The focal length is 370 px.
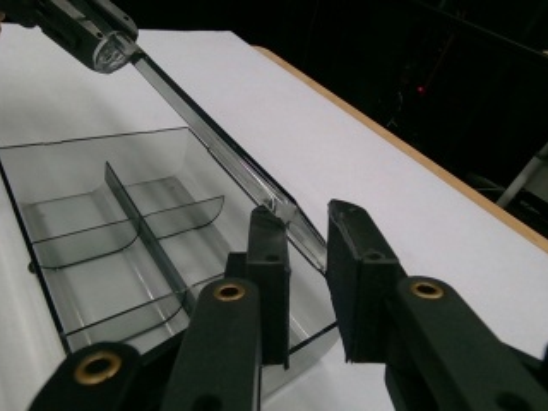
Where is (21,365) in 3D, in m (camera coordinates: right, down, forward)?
(-0.115, 0.073, 0.169)

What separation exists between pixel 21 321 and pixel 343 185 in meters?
0.271

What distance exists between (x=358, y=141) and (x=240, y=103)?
0.484 feet

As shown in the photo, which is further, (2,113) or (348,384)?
(2,113)

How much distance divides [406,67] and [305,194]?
1.652 metres

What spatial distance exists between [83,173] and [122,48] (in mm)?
90

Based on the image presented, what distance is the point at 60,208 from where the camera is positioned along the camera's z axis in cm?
24.4

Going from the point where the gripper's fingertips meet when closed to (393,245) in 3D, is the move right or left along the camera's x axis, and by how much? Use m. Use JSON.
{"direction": "right", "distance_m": 0.089}

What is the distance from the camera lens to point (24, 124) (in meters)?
0.303

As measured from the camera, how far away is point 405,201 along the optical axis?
368mm

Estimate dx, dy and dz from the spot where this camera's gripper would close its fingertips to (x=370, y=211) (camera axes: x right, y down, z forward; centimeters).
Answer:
(7.9, -0.1, 22.7)

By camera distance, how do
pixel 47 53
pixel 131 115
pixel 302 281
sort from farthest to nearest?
pixel 47 53 > pixel 131 115 > pixel 302 281

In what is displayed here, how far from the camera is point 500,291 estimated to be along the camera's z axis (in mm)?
299

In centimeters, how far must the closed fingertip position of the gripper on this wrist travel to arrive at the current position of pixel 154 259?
13.5

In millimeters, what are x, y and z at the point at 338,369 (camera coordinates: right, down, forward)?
(36, 92, 209)

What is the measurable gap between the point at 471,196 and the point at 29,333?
0.457 metres

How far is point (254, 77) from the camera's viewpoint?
50.8 centimetres

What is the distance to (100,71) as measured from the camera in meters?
0.208

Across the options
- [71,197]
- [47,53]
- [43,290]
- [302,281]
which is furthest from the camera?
[47,53]

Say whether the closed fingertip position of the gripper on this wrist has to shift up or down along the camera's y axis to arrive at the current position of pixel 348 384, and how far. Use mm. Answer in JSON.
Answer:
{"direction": "down", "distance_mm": 92}

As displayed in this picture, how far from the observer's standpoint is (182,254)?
24.2cm

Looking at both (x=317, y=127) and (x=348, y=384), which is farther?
(x=317, y=127)

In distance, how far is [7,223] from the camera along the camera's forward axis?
0.742 feet

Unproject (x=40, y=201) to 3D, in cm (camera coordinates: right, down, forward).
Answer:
(-15.3, -0.3, 24.3)

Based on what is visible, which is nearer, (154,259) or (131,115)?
(154,259)

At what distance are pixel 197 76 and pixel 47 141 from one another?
221mm

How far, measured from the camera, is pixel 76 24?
192mm
